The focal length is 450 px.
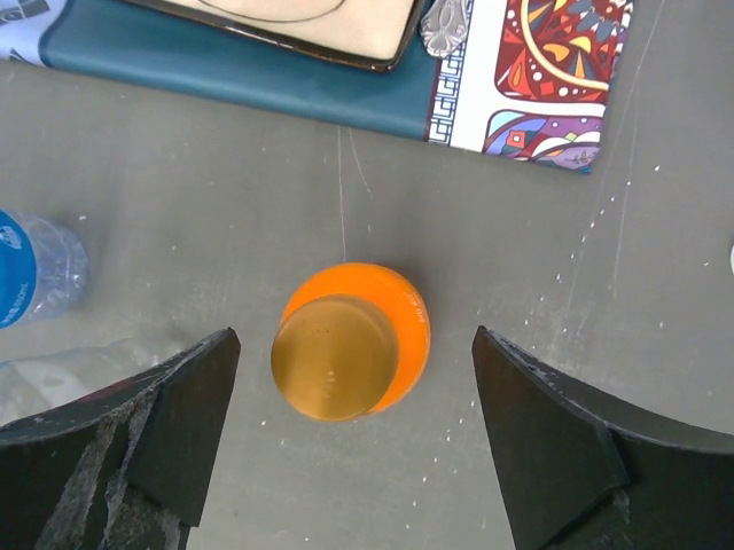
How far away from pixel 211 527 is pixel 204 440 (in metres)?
0.194

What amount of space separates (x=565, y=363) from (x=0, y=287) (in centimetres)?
28.9

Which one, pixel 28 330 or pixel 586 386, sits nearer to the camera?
pixel 586 386

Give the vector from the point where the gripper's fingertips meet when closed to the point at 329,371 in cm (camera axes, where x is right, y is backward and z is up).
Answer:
(-0.8, 1.2, -0.8)

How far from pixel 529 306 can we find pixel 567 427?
170 millimetres

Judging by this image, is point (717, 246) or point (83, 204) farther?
point (83, 204)

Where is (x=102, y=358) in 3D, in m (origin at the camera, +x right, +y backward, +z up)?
(-0.126, -0.213, -0.038)

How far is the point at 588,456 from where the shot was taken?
7.6 centimetres

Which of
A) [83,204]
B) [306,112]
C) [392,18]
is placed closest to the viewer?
[392,18]

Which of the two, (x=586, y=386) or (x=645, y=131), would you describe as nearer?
(x=586, y=386)

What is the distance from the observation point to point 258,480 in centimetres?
26.6

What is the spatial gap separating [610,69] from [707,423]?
0.193 metres

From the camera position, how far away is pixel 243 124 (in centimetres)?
26.3

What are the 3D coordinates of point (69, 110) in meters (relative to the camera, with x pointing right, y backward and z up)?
(-0.185, -0.276, 0.104)

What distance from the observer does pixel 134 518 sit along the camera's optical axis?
0.082 metres

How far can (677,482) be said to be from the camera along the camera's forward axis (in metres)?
0.055

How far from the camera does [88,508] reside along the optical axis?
0.068 meters

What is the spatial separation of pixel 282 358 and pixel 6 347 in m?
0.250

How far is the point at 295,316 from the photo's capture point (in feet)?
0.466

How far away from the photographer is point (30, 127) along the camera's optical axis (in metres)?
0.279

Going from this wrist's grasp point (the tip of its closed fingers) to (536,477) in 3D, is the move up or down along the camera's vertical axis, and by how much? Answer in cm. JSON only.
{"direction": "down", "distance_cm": 2.4}

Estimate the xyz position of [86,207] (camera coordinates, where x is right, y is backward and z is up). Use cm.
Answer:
(-17.4, -27.6, 4.4)

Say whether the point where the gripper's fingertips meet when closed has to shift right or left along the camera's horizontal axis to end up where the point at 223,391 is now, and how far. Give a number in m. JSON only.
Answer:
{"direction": "left", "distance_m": 0.040}

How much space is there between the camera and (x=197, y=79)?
0.256 meters

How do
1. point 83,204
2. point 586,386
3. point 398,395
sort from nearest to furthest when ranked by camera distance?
point 586,386, point 398,395, point 83,204

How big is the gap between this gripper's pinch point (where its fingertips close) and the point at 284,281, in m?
0.123

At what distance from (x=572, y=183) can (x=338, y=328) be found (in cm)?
17.2
